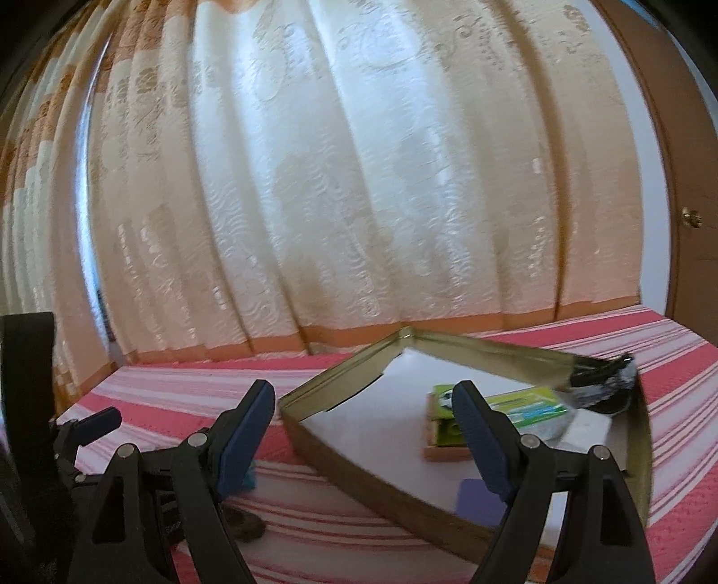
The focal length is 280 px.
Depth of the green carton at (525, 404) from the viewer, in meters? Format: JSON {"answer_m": 0.190}
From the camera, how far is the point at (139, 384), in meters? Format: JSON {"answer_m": 0.373}
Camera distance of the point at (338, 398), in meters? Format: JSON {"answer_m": 0.282}
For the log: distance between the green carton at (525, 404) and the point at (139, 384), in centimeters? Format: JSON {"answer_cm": 58.0}
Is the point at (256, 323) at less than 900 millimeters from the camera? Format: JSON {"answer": true}
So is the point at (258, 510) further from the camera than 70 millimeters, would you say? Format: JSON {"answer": true}
